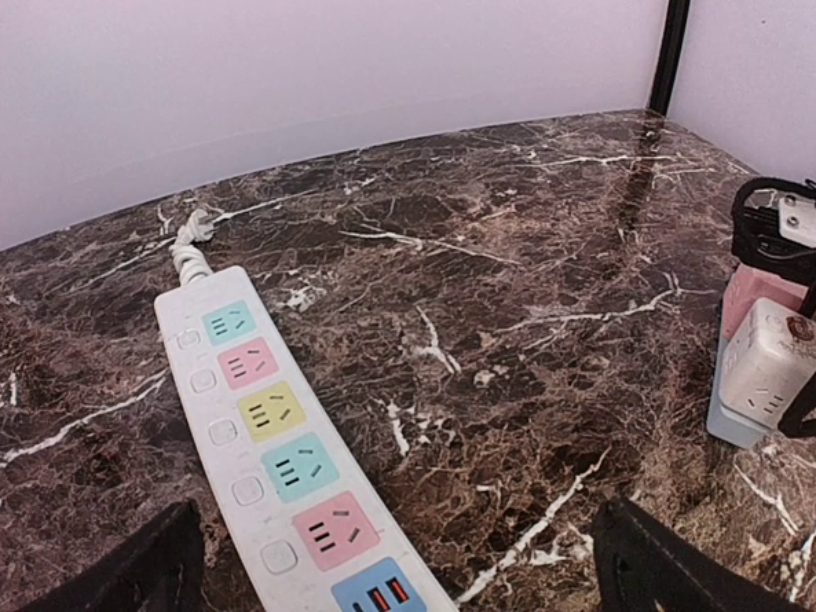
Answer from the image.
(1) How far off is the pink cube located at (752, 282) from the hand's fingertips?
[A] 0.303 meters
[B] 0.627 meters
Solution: A
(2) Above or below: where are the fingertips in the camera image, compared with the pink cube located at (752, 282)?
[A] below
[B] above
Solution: A
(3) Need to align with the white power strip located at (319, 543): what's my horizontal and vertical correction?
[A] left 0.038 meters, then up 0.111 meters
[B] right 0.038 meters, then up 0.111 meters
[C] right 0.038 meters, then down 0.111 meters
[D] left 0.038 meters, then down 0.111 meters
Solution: D
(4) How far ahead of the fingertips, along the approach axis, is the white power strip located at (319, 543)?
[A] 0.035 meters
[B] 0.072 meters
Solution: B
